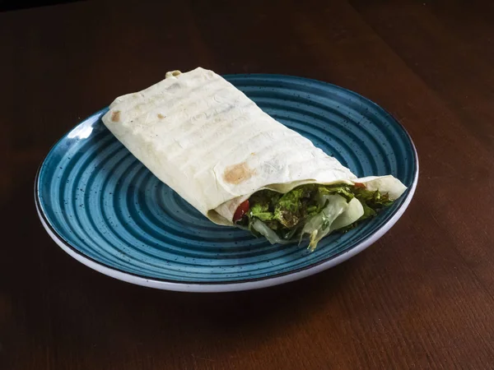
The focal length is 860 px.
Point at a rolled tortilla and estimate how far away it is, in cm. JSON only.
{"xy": [221, 144], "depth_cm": 58.4}
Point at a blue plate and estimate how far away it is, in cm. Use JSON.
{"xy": [183, 236], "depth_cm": 56.3}
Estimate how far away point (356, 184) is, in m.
0.554
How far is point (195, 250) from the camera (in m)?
0.547
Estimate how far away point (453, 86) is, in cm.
72.7
